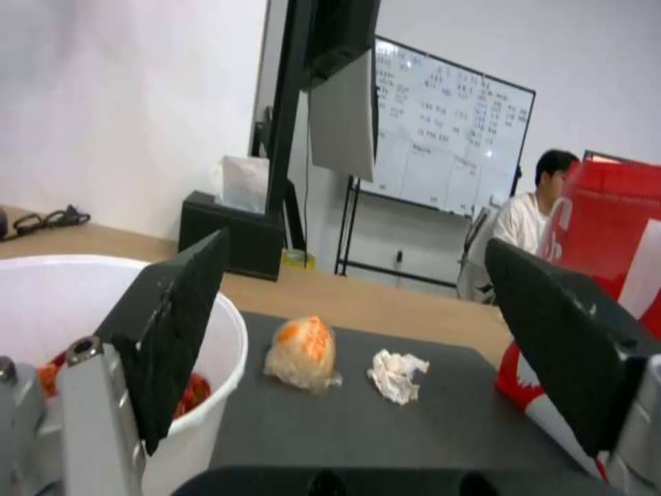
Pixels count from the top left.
Find the real distance, not the image one, between the spot at (256, 180) and the spot at (113, 119).
(A) 0.53 m
(B) 0.32 m
(B)
How far is the spot at (351, 268) from where the picture was taken?
(A) 11.77 m
(B) 3.36 m
(C) 6.28 m
(B)
how far away is the spot at (351, 268) from the spot at (381, 80)
(A) 2.16 m
(B) 0.82 m
(C) 0.51 m
(D) 1.34 m
(D)
